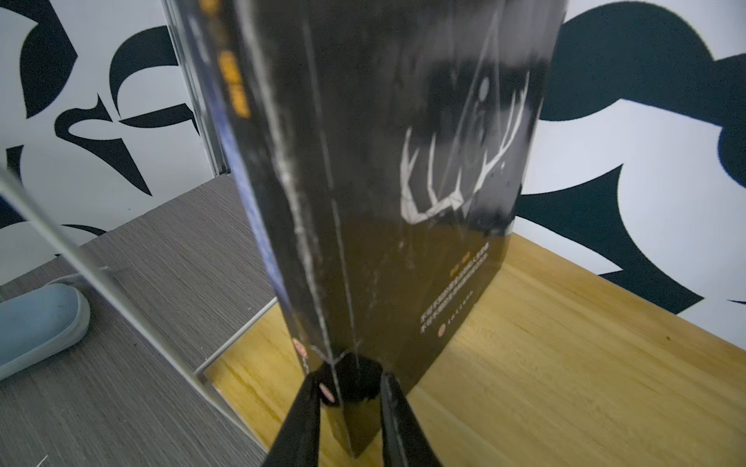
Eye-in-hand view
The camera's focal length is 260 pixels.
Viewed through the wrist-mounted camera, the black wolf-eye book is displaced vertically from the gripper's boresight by 8.6 cm up.
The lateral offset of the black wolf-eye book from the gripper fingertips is 0.5 cm right.
